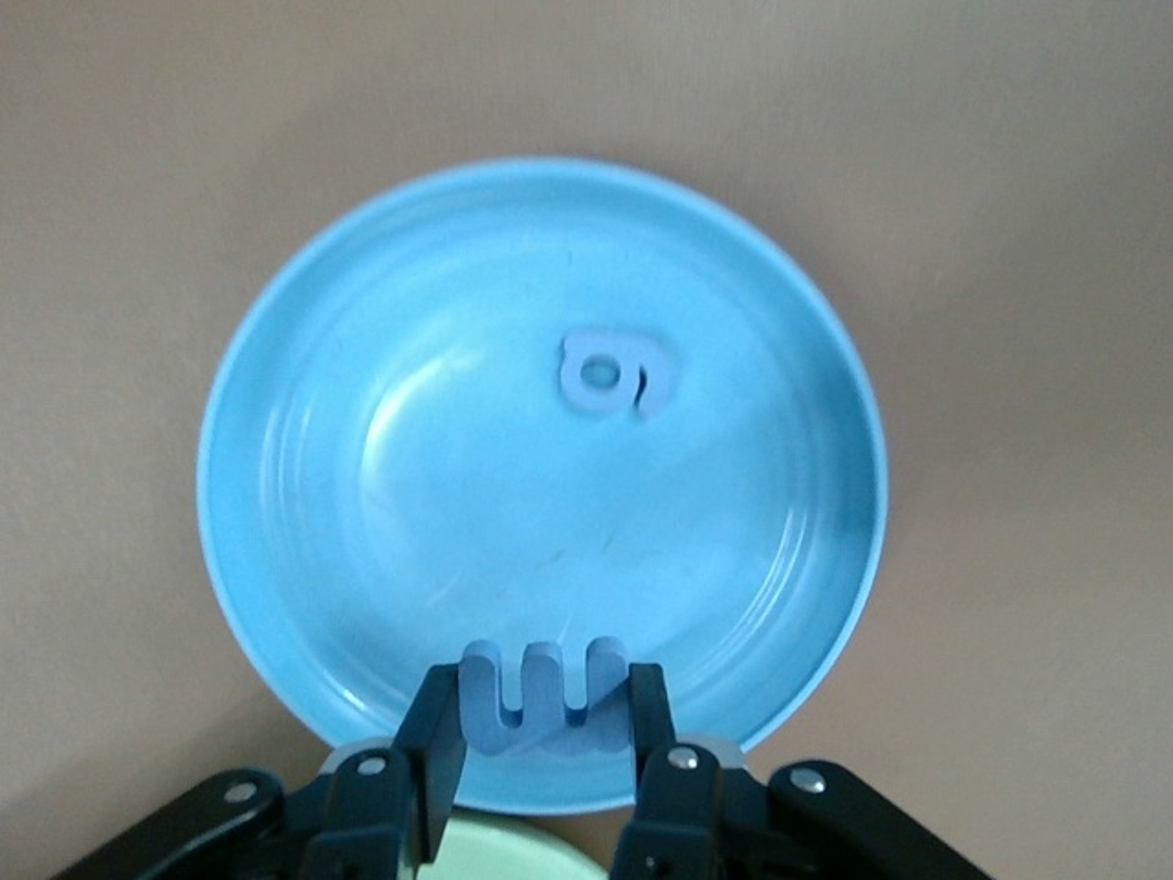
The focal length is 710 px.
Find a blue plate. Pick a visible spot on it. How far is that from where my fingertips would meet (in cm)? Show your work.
Where the fingertips would meet: at (544, 701), depth ≈ 16.4 cm
Blue plate: at (539, 402), depth ≈ 21.5 cm
Ahead = object depth − fingertip depth = 21.5 − 16.4 = 5.1 cm
Right of the fingertips ≈ -0.5 cm
Down from the fingertips ≈ -7.2 cm
Total distance = √(ahead² + right² + down²) = √(5.1² + (-0.5)² + (-7.2)²) = 8.8 cm
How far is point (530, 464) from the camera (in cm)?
21.9
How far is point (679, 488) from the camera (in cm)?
22.1
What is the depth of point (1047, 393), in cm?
22.4
